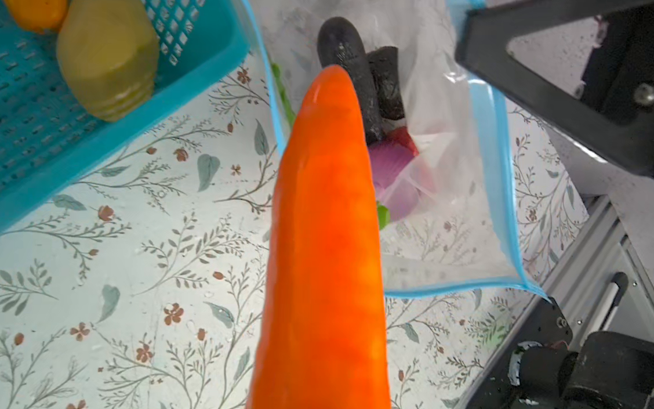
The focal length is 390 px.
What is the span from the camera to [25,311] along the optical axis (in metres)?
0.275

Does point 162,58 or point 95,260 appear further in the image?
point 162,58

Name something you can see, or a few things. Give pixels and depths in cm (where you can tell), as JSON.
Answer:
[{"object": "carrot", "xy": [320, 257], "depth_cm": 9.0}, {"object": "potato", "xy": [108, 53], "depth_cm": 28.3}, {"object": "bag", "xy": [454, 245]}]

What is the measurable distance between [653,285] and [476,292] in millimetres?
400

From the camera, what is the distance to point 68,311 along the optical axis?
28.7 centimetres

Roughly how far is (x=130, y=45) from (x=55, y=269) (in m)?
0.167

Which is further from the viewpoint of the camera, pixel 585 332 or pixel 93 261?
pixel 585 332

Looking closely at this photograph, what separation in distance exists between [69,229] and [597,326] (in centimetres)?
65.7

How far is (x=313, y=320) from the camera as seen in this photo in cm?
8.3

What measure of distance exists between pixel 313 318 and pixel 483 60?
0.366ft

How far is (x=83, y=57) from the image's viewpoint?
0.279m

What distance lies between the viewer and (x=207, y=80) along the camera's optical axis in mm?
260

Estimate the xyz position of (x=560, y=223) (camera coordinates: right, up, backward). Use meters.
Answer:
(0.339, -0.029, -0.578)

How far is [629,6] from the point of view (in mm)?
134

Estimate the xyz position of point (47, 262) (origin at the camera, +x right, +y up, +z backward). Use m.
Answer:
(-0.213, -0.042, -0.287)

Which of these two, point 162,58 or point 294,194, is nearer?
point 294,194

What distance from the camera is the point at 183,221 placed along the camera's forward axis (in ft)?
1.105

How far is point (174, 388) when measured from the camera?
0.309m
